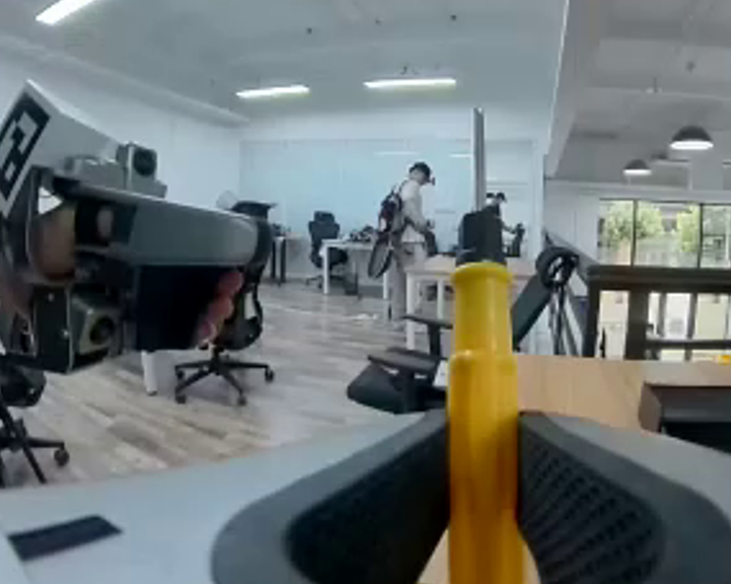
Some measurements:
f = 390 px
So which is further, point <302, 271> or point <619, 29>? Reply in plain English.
The more distant is point <302, 271>.

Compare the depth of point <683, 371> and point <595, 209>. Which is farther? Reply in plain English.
Point <595, 209> is further away.

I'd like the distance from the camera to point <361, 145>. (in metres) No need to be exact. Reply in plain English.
The depth is 5.8 metres.

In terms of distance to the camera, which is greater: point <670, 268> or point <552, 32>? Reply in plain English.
Probably point <552, 32>.

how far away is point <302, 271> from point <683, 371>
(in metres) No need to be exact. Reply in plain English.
It comes to 5.7 metres.

